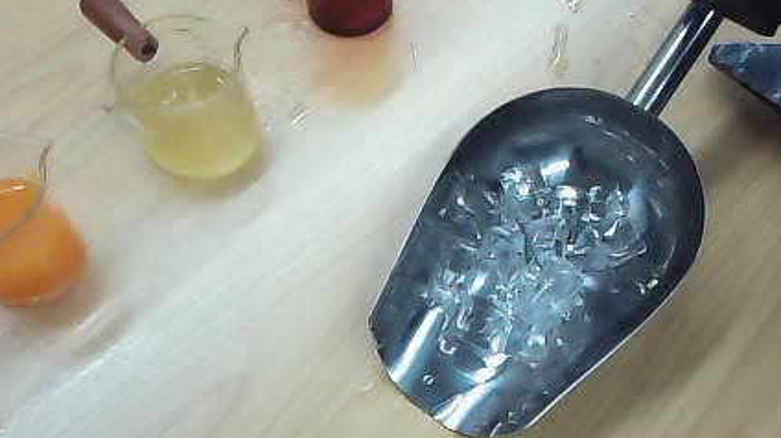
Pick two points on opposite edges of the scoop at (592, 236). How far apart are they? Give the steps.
Real size: about 12.1 cm
Edge pixels: (478, 123), (661, 305)
Apparent size = sqrt((661 - 478)^2 + (305 - 123)^2) = 258 px
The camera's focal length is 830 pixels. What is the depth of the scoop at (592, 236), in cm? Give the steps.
Depth = focal length * real size / apparent size = 830 * 12.1 / 258 = 38.9 cm
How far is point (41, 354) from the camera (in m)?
0.384
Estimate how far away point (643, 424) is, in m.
0.379
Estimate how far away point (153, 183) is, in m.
0.428
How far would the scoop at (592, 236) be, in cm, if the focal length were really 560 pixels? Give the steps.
Depth = focal length * real size / apparent size = 560 * 12.1 / 258 = 26.3 cm
